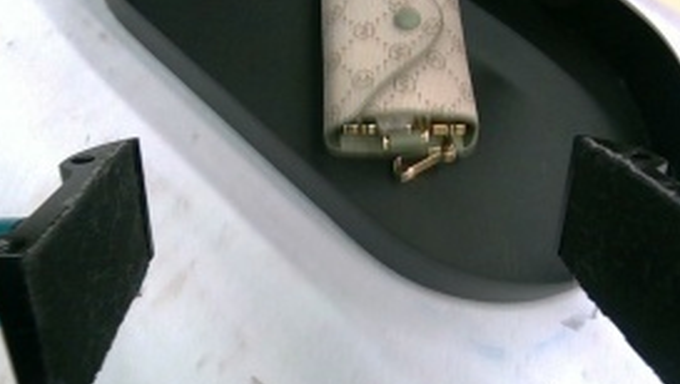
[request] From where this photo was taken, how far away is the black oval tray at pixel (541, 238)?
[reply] 21.8 centimetres.
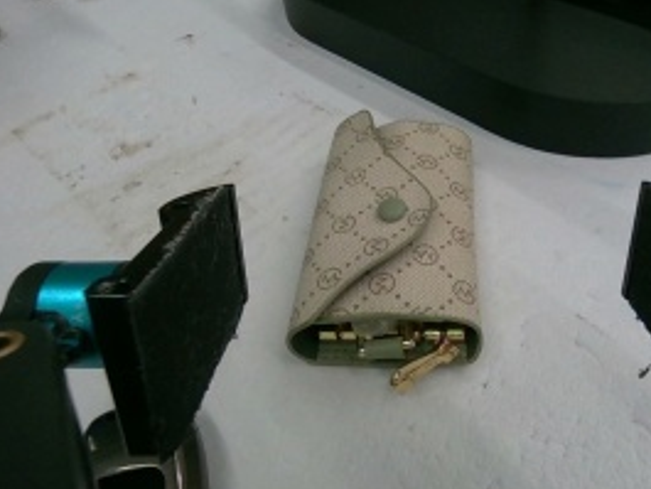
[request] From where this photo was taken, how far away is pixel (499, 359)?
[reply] 17.4 centimetres.
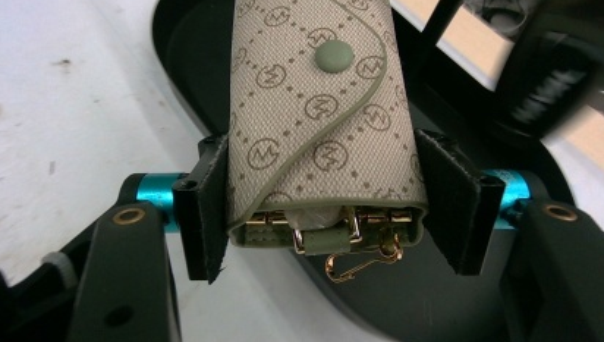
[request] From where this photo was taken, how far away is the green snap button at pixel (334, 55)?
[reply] 9.1 centimetres.
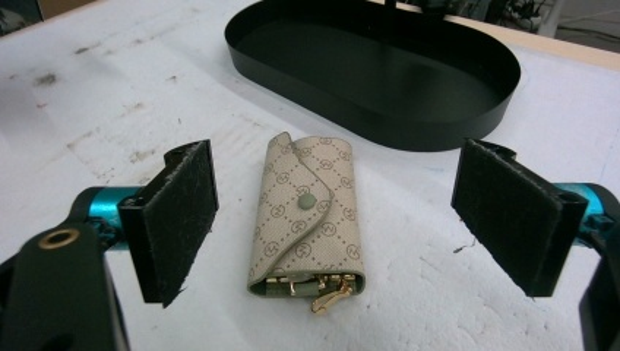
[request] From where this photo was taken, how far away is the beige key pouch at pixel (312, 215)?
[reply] 17.6 centimetres.
